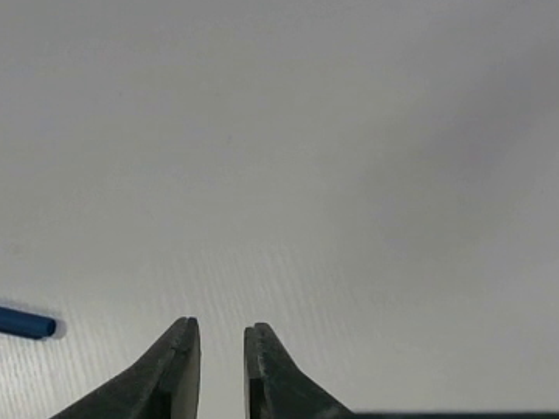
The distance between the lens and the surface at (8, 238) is 13.9 inches.
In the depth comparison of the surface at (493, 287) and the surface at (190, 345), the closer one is the surface at (190, 345).
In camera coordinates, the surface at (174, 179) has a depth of 13.7 inches.
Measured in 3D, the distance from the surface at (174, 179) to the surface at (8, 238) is 4.2 inches.
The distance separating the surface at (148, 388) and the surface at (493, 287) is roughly 9.5 inches.
